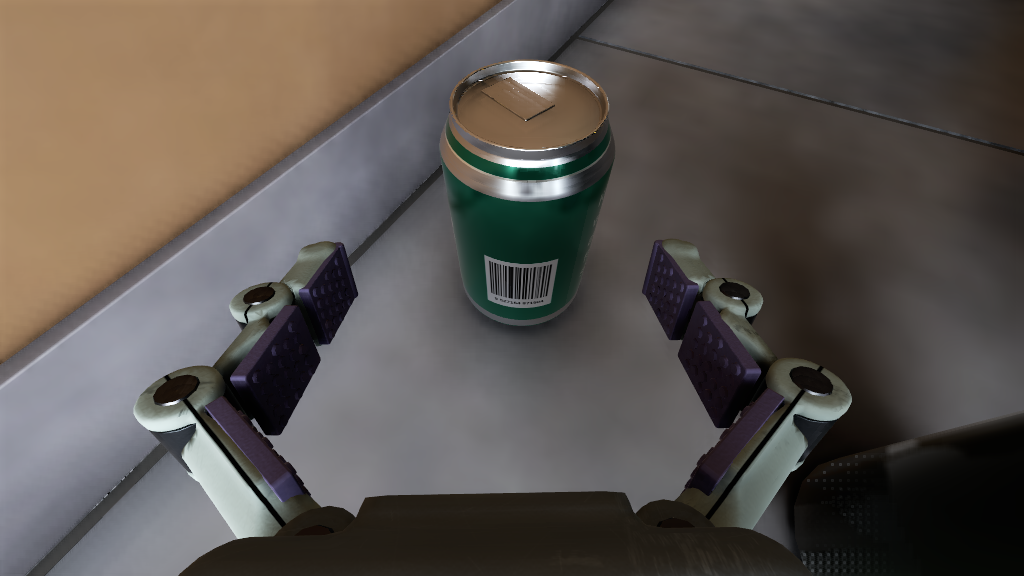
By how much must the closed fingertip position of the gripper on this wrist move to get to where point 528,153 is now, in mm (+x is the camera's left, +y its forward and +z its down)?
(-9, -22, -33)

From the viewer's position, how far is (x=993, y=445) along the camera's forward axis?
0.330 feet

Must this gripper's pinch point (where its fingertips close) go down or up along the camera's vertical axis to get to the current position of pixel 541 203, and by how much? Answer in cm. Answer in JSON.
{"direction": "up", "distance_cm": 2.0}

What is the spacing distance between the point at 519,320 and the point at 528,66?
112mm

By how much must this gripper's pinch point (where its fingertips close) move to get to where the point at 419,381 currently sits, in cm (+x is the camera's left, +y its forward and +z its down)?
(4.3, 5.6, 5.5)

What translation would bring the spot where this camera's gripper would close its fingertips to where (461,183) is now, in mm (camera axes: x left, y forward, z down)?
(13, -7, -28)

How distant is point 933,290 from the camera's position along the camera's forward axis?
0.750 feet

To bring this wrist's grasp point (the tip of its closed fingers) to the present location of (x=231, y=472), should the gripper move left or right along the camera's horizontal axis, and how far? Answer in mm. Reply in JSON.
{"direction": "left", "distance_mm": 47}

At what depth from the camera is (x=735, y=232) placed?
0.25 m

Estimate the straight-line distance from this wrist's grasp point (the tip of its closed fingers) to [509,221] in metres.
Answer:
0.02

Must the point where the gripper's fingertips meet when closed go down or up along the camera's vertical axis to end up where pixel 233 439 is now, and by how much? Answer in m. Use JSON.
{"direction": "down", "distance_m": 0.036}

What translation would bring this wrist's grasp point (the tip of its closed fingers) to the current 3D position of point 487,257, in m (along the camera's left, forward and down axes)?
(0.006, 0.018, -0.005)

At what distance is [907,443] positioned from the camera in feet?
0.43

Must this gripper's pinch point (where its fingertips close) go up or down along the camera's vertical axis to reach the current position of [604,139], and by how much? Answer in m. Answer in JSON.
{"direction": "up", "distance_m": 0.042}

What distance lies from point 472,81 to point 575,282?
0.10 metres

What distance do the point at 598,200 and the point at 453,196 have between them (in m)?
0.05

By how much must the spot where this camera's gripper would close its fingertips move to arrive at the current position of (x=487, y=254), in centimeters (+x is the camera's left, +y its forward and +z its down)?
(0.6, 1.6, -0.6)

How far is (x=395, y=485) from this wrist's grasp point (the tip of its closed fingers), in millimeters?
110

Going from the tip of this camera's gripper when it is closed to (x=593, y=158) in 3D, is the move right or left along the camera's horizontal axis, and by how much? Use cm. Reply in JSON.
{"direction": "right", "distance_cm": 3.1}

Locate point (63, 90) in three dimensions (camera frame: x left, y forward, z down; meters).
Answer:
(0.131, 0.113, -0.058)
